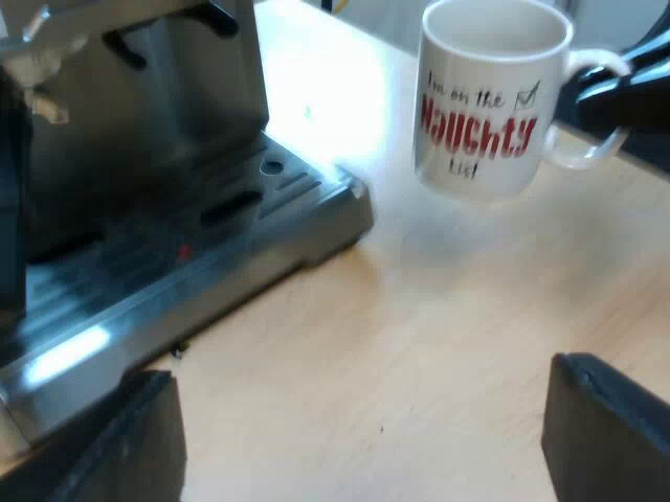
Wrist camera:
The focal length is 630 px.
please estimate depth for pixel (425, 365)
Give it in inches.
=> Approximately 17.4 inches.
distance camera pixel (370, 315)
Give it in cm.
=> Approximately 47.2 centimeters.
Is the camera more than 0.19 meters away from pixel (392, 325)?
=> Yep.
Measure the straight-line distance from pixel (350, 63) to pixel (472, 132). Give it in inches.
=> Approximately 17.3 inches.
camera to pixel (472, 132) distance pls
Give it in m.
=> Approximately 0.352 meters.
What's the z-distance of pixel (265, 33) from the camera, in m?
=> Approximately 0.790 meters.
